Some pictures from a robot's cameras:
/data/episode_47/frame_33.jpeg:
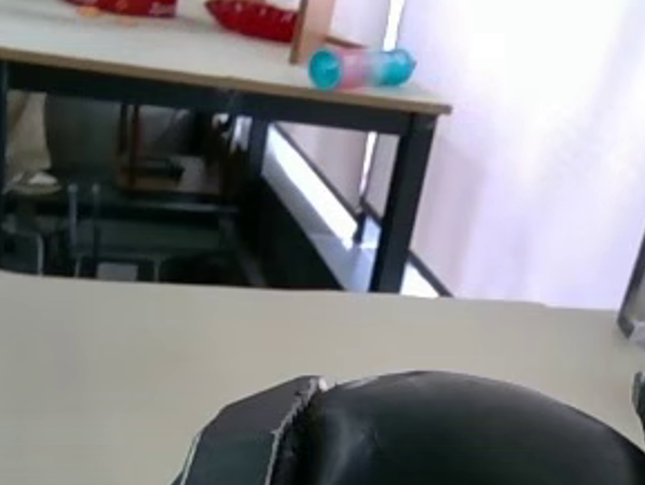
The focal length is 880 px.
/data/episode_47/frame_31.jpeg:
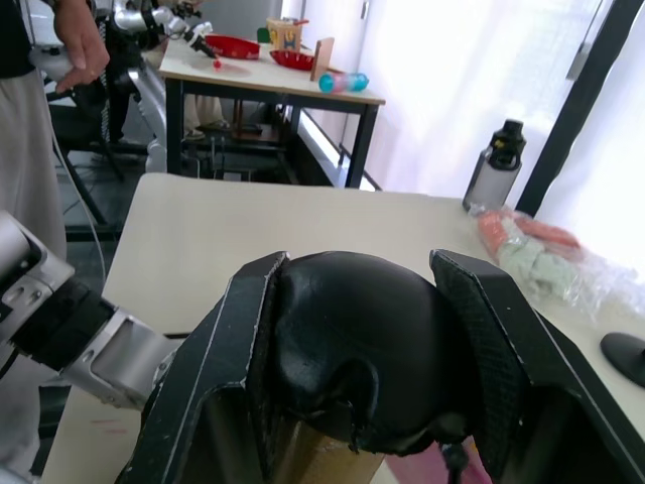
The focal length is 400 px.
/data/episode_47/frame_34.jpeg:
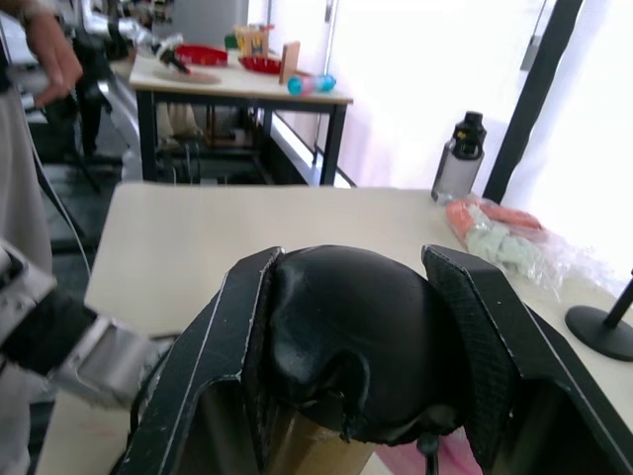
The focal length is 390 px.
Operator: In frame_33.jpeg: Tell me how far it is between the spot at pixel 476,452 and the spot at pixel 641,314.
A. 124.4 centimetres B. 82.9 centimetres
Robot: B.
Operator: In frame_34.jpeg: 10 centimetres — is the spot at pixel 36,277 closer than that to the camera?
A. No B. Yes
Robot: A.
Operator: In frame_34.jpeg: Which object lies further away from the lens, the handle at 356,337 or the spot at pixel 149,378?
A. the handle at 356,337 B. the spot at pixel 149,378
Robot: B.
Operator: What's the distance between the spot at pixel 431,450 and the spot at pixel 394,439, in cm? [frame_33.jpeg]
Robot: 0.4 centimetres
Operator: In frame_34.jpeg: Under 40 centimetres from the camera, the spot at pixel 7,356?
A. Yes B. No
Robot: A.
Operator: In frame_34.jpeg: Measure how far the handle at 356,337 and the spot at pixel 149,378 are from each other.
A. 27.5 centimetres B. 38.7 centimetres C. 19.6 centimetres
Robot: A.
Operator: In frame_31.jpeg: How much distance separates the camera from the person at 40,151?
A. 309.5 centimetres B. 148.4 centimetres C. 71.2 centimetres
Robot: C.
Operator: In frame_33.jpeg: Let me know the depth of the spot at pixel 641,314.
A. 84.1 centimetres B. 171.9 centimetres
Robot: A.
